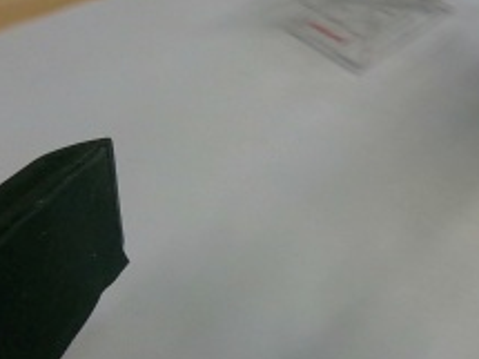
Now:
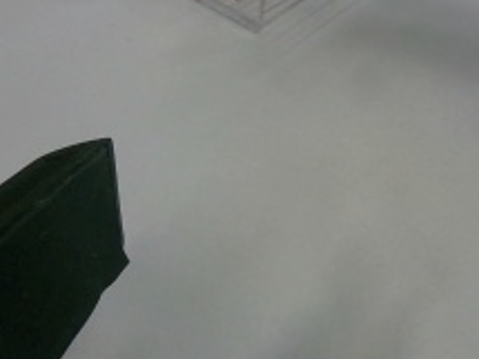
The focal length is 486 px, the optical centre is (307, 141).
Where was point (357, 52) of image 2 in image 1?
[452, 100]
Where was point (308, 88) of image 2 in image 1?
[406, 132]
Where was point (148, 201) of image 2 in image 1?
[262, 228]
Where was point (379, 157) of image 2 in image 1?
[475, 205]
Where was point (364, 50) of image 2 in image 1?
[459, 98]
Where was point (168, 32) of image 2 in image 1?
[277, 69]
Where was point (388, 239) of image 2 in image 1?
out of view
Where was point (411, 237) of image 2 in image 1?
out of view
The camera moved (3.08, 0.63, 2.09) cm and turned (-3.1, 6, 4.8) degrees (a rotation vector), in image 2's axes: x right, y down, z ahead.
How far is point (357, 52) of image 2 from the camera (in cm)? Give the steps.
Match in image 1: (452, 100)
Lens distortion: small
Corrected for the turn = (452, 100) rotated by (3.1, -6, -4.8) degrees = (394, 65)
Parallax in x = 394 - 357 = 37 px
Pixels from centre = 394 - 307 = 87 px
Depth = (focal length * move right - pixels from centre * move ahead) / parallax = (486 * 3.08 - 87 * 2.09) / 37 = (1496.88 - 181.83) / 37 = 1315.05 / 37 = 35.5 cm
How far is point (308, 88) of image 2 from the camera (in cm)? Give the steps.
Match in image 1: (406, 132)
Lens distortion: small
Corrected for the turn = (406, 132) rotated by (3.1, -6, -4.8) degrees = (352, 100)
Parallax in x = 352 - 308 = 44 px
Pixels from centre = 352 - 307 = 45 px
Depth = (focal length * move right - pixels from centre * move ahead) / parallax = (486 * 3.08 - 45 * 2.09) / 44 = (1496.88 - 94.05) / 44 = 1402.83 / 44 = 31.9 cm
